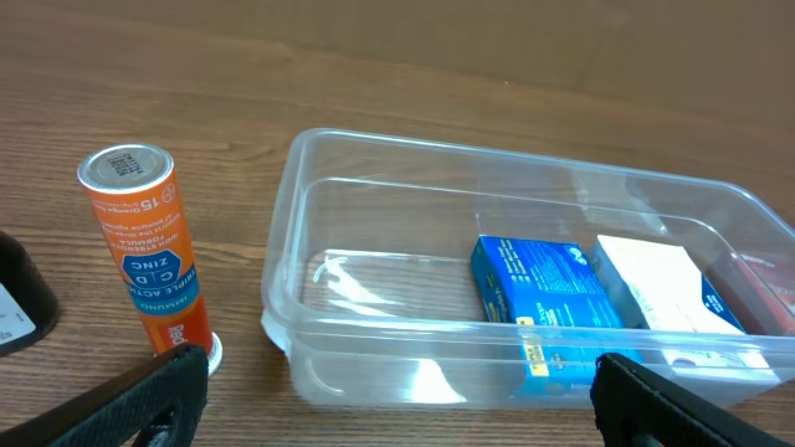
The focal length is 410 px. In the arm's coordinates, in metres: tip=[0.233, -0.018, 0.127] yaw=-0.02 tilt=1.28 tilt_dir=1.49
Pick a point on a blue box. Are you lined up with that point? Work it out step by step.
Blue box: pixel (539, 286)
Going straight down, the gripper lands: below the picture
Error right in the picture ≈ 0.115 m
Error up in the picture ≈ 0.119 m
Picture right, in the arm's axes = (cos(yaw), sin(yaw)) = (cos(-0.02), sin(-0.02)) = (1.000, -0.020)
Picture up, in the arm's axes = (-sin(yaw), cos(yaw)) = (0.020, 1.000)
Move = error right × picture right + error up × picture up = 0.115 × (1.000, -0.020) + 0.119 × (0.020, 1.000) = (0.117, 0.117) m
New position = tip + move = (0.233, -0.018) + (0.117, 0.117) = (0.350, 0.099) m
Distance to move = √(0.117² + 0.117²) = 0.165 m
Lined up (within 0.02 m)? 0.165 ≥ 0.02, so no
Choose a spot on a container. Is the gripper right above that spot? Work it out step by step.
Container: pixel (390, 200)
Going straight down, the gripper lands: below the picture
Error right in the picture ≈ 0.012 m
Error up in the picture ≈ 0.165 m
Picture right, in the arm's axes = (cos(yaw), sin(yaw)) = (cos(-0.02), sin(-0.02)) = (1.000, -0.020)
Picture up, in the arm's axes = (-sin(yaw), cos(yaw)) = (0.020, 1.000)
Move = error right × picture right + error up × picture up = 0.012 × (1.000, -0.020) + 0.165 × (0.020, 1.000) = (0.015, 0.165) m
New position = tip + move = (0.233, -0.018) + (0.015, 0.165) = (0.248, 0.147) m
Distance to move = √(0.015² + 0.165²) = 0.166 m
Lined up (within 0.02 m)? 0.166 ≥ 0.02, so no
